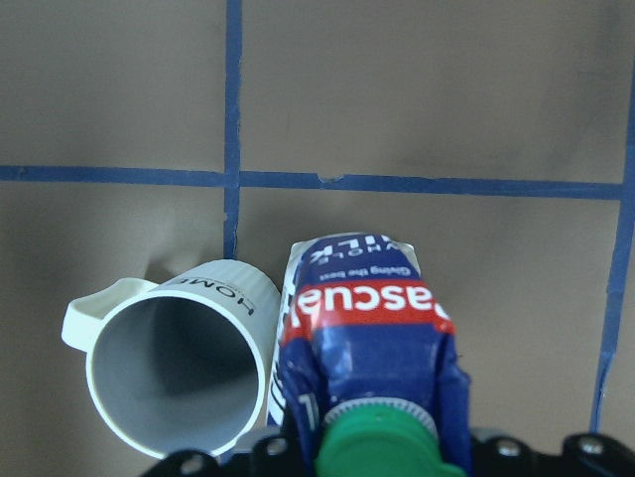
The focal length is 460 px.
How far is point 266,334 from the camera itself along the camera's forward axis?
224mm

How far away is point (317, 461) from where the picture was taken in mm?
107

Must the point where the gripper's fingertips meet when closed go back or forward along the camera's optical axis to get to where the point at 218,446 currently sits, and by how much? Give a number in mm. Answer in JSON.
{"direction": "forward", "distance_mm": 54}

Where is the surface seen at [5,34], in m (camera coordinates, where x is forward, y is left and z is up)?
(0.288, 0.198, 0.128)

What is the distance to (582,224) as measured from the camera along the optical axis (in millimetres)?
282

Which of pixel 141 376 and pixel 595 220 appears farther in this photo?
pixel 595 220

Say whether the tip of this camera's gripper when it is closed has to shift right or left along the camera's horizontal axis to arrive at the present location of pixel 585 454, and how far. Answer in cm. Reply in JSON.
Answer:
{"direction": "right", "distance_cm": 4.9}

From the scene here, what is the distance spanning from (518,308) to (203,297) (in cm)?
19.8

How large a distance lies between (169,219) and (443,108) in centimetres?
18.4

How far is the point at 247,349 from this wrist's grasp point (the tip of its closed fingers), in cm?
15.6

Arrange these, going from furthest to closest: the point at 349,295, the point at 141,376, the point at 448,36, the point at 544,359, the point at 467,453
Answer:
the point at 544,359 → the point at 448,36 → the point at 141,376 → the point at 349,295 → the point at 467,453

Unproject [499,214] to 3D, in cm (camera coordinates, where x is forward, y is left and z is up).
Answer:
(28.5, -11.1, 1.5)

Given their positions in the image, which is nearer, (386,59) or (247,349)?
(386,59)

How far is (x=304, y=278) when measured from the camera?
0.558 feet

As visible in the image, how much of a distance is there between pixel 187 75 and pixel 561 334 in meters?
0.28

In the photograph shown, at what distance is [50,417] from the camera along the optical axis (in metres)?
0.32

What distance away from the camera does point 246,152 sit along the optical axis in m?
0.29

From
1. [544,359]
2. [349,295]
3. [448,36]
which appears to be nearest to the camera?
[349,295]

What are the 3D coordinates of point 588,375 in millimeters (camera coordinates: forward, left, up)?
(295, -173, -87)

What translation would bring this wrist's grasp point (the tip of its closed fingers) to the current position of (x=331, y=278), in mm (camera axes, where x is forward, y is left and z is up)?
(0, 7, 44)

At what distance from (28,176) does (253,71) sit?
0.16 metres

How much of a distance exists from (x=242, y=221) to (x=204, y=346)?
0.286ft

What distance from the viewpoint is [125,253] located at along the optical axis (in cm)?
30.3

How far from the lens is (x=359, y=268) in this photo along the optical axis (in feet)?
0.54

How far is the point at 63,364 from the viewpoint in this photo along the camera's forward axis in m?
0.32

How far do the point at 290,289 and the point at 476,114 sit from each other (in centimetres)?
15.9

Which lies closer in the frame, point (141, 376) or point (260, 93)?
point (141, 376)
